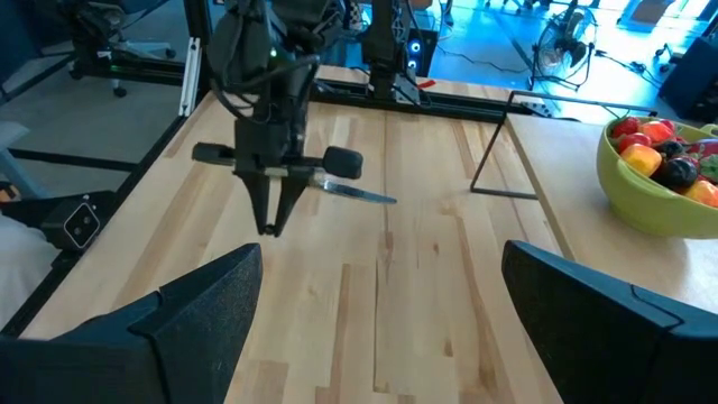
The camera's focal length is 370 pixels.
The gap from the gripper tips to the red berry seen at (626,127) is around 37.4 centimeters.
